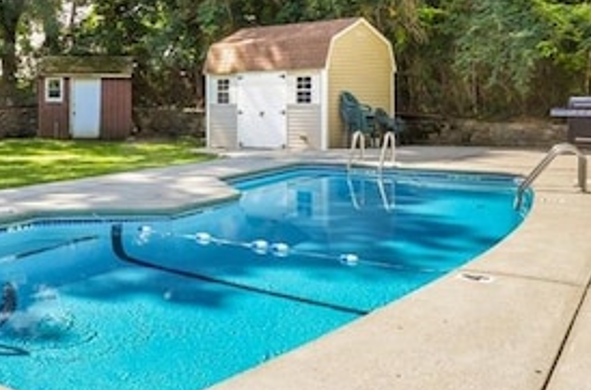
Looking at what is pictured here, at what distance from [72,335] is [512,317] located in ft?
8.89

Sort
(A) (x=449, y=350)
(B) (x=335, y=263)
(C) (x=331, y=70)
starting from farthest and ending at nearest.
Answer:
1. (C) (x=331, y=70)
2. (B) (x=335, y=263)
3. (A) (x=449, y=350)

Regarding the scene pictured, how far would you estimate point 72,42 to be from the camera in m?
18.0

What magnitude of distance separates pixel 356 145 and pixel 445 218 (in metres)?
5.34

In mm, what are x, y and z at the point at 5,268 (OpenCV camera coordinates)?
(-2564, 663, 5770)

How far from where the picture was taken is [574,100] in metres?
14.0

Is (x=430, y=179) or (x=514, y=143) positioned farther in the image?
(x=514, y=143)

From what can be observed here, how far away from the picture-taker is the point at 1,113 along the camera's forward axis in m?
16.8

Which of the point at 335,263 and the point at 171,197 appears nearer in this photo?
the point at 335,263

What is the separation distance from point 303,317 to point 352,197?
15.8 feet

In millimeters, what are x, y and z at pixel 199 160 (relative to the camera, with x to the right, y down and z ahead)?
(-1712, -614, 11891)

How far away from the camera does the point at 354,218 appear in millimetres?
8351

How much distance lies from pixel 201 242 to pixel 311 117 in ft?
24.0

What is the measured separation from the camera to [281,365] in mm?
3161

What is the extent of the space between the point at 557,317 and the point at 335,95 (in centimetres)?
1012

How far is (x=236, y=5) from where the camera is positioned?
17522 millimetres

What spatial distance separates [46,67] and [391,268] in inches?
496

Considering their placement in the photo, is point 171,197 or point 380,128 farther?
point 380,128

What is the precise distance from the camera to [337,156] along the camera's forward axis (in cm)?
1280

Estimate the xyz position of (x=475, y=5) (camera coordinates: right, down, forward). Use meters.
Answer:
(3.71, -4.06, 14.92)

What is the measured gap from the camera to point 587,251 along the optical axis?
5598 mm

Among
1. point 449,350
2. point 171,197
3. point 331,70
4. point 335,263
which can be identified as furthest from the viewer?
point 331,70

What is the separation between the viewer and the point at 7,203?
7.00m
